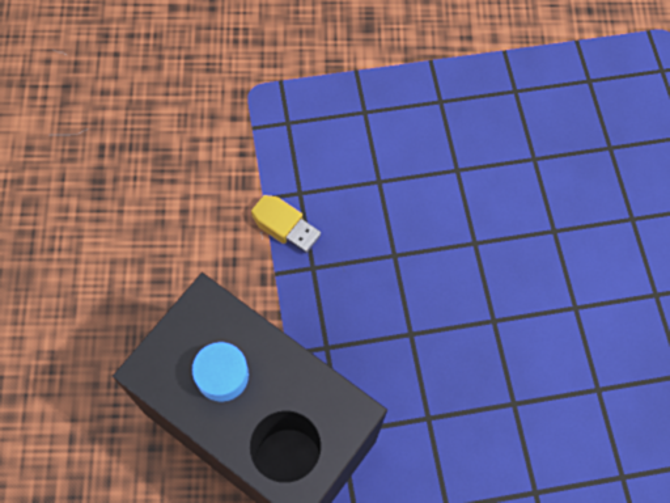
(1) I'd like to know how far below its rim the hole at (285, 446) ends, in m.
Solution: 0.039
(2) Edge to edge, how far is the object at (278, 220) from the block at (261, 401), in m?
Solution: 0.049
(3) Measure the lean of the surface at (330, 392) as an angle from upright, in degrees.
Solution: 90
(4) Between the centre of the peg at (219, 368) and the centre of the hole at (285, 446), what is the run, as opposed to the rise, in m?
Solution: 0.036
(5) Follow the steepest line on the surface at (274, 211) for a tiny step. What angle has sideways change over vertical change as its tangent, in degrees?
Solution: 89
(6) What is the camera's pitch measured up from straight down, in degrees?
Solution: 21
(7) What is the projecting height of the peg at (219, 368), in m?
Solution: 0.011
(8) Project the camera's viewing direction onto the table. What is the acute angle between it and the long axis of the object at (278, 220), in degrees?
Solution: 57
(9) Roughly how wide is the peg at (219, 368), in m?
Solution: 0.020
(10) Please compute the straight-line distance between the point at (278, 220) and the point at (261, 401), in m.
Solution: 0.118
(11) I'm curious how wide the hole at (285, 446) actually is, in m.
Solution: 0.026
